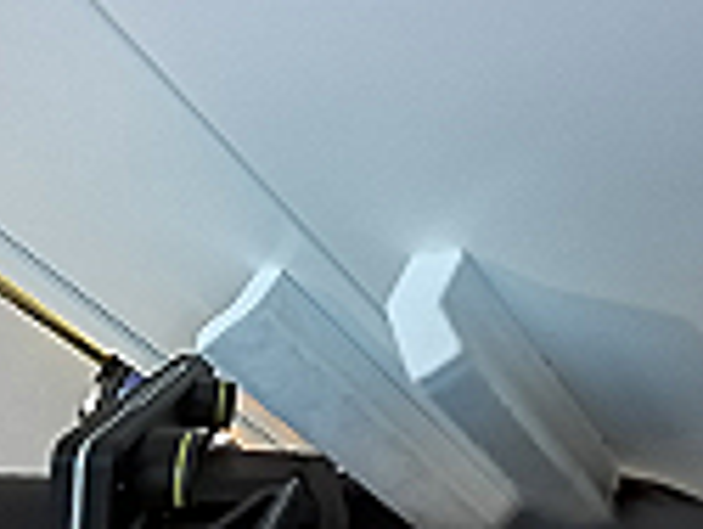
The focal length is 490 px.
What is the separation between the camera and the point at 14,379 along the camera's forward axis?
5.613 ft

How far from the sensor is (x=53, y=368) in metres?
1.789

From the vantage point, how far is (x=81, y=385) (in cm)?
183.0

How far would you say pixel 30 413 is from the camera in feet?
5.677

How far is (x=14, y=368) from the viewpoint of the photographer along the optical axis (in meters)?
1.716

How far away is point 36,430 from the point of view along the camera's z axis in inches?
68.27
